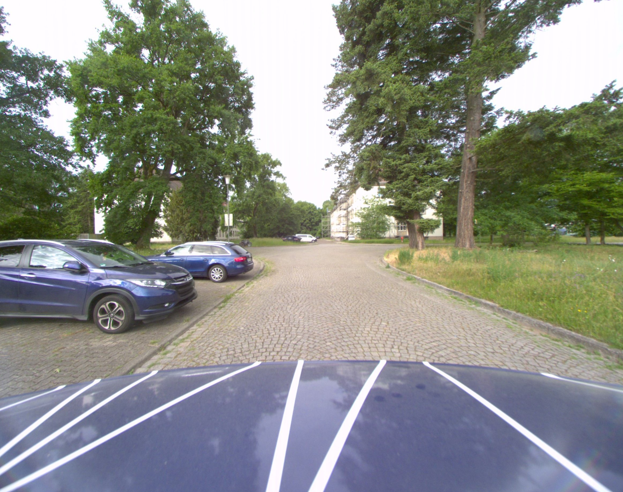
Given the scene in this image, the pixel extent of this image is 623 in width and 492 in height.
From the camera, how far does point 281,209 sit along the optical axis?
71.8 metres

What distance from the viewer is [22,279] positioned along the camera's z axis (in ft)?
12.5

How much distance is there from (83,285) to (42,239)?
999 inches

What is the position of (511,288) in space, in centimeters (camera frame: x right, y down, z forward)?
(500, 106, 633)

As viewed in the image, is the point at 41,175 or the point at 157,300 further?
the point at 41,175

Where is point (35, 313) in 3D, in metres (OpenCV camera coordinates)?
(-4.50, 1.11, 3.82)

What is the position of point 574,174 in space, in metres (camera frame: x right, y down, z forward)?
(21.91, -5.95, 21.12)

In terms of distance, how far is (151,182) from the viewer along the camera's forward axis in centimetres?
2091

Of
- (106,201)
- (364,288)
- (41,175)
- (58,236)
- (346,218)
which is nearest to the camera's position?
(364,288)

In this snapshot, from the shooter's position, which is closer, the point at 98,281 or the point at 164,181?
the point at 98,281

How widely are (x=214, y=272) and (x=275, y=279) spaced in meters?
2.51

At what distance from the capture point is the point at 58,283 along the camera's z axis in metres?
3.88

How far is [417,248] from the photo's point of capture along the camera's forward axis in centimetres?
1816

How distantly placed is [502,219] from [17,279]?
62.9 feet

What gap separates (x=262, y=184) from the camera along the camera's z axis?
191ft

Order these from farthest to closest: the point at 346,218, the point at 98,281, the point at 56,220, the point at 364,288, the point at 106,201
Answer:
the point at 346,218 > the point at 106,201 > the point at 56,220 > the point at 364,288 > the point at 98,281

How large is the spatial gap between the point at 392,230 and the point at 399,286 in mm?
44909

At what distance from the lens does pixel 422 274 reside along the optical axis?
962 centimetres

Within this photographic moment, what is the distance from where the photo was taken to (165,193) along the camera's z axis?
826 inches

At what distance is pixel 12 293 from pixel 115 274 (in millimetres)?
1336

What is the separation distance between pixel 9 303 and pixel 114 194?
23.4m

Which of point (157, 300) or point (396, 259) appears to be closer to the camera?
point (157, 300)

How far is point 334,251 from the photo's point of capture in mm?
23916
